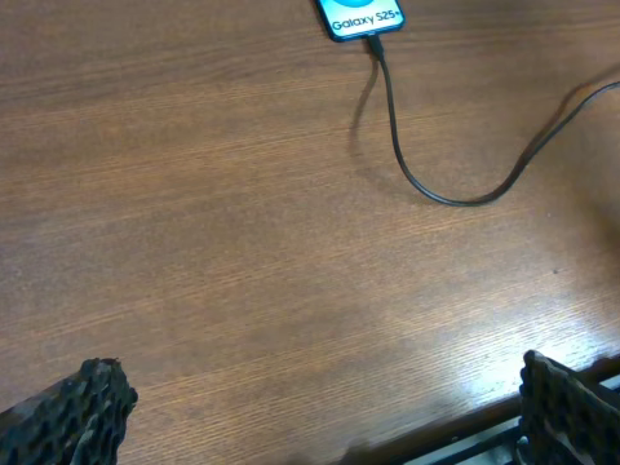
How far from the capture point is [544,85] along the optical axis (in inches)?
16.00

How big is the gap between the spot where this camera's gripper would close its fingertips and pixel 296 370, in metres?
0.222

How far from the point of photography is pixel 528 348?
0.337 m

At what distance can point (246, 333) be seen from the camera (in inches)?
12.08

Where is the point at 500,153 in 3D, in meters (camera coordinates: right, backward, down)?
(0.176, -0.379, -0.073)

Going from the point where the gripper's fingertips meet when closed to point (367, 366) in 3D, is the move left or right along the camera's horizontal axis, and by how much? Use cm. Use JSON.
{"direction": "right", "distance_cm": 4.0}

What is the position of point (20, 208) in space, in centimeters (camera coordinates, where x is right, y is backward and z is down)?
(-20.5, -30.4, -1.7)

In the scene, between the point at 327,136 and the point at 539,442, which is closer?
the point at 539,442

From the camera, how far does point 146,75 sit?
343 millimetres

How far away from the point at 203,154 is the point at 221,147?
0.59 inches

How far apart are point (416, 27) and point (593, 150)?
21.1cm

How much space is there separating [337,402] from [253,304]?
94mm

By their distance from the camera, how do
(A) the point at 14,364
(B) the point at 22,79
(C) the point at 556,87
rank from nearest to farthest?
1. (A) the point at 14,364
2. (B) the point at 22,79
3. (C) the point at 556,87

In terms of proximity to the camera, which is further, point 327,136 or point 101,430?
point 327,136

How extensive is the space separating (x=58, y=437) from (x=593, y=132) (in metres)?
0.482

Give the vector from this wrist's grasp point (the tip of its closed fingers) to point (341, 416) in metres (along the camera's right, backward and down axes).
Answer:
(0.020, -0.208, 0.100)

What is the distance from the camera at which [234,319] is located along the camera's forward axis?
12.13 inches

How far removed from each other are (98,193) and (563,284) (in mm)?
388

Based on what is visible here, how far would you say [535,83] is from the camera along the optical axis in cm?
40.5

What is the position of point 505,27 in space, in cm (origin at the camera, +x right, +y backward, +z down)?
(20.0, -41.6, -20.9)

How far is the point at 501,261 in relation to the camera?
13.87 inches

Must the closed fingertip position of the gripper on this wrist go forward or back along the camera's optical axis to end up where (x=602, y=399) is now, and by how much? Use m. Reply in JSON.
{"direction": "back", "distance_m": 0.024}

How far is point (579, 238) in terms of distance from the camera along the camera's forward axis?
0.370 meters

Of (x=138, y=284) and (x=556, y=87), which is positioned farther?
(x=556, y=87)

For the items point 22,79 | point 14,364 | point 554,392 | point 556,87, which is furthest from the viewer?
point 556,87

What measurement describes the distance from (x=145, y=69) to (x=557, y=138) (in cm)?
37.8

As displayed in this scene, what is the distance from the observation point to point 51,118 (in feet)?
1.058
